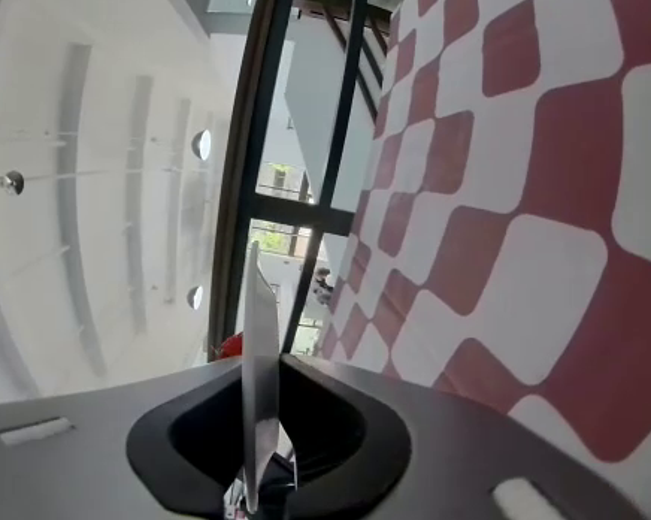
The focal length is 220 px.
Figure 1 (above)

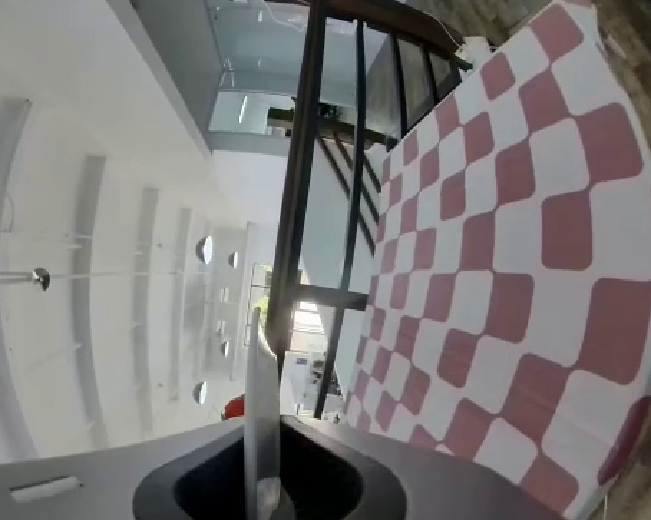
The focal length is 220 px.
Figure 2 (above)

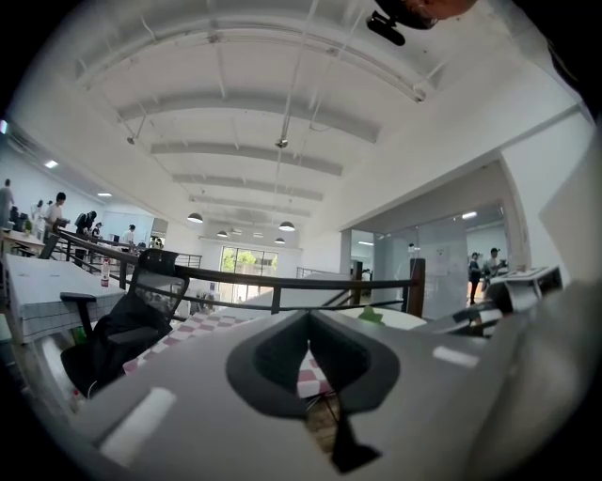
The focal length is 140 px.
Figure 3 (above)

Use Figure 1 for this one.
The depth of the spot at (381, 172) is 35.5 centimeters.
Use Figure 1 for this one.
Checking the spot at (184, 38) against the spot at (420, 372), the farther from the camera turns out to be the spot at (184, 38).
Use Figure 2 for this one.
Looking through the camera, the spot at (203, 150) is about 272.9 centimeters away.
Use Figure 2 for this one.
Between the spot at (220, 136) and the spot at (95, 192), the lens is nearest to the spot at (95, 192).
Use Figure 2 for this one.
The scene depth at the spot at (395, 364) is 44.8 centimeters.
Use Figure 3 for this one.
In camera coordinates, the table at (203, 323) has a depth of 63.8 centimeters.
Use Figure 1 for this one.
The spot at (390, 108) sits 33.8 centimeters from the camera.
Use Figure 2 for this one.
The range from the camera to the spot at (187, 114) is 206.4 centimeters.
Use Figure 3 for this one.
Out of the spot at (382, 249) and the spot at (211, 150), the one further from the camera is the spot at (382, 249).
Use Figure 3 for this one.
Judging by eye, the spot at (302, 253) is 632.8 centimeters from the camera.
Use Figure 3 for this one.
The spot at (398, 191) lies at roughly 182.1 centimeters from the camera.
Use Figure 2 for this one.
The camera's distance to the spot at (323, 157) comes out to 239.1 centimeters.
